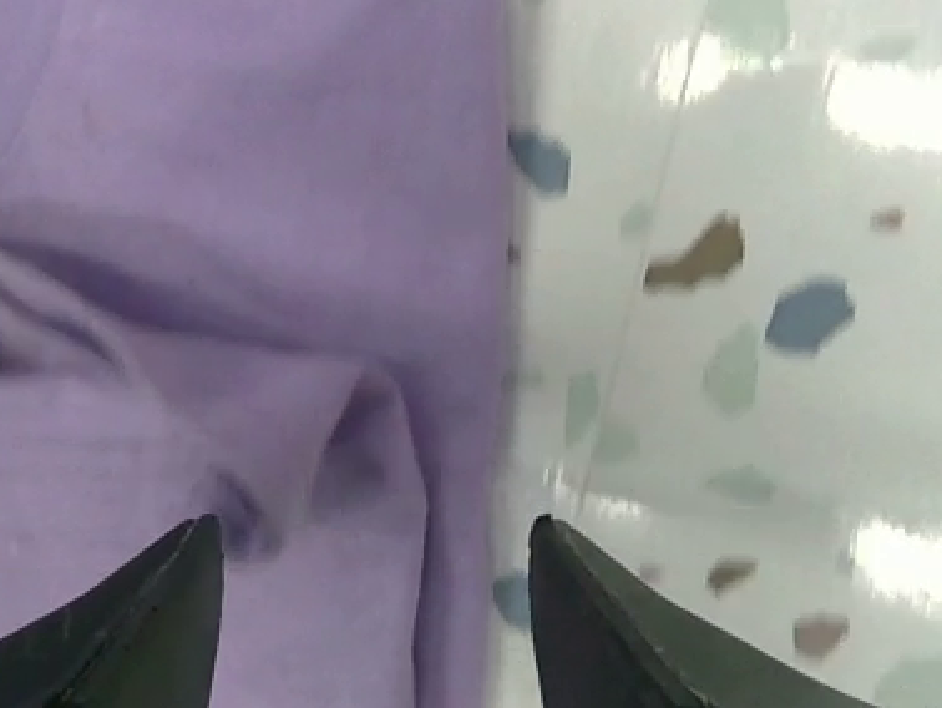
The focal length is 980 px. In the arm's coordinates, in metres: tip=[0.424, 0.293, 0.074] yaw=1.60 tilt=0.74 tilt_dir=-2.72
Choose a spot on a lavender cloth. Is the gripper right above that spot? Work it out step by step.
Lavender cloth: pixel (58, 145)
Where the gripper would land: (464, 459)
Gap right in the picture ≈ -0.090 m
Gap up in the picture ≈ 0.064 m
Picture right, in the arm's axes = (cos(yaw), sin(yaw)) = (cos(1.60), sin(1.60)) = (-0.029, 1.000)
Picture up, in the arm's axes = (-sin(yaw), cos(yaw)) = (-1.000, -0.029)
Move = gap right × picture right + gap up × picture up = -0.090 × (-0.029, 1.000) + 0.064 × (-1.000, -0.029) = (-0.061, -0.092) m
Goal = tip + move = (0.424, 0.293) + (-0.061, -0.092) = (0.363, 0.201) m
Length of the move = √((-0.061)² + (-0.092)²) = 0.110 m
Lined up (within 0.02 m)? 0.110 ≥ 0.02, so no
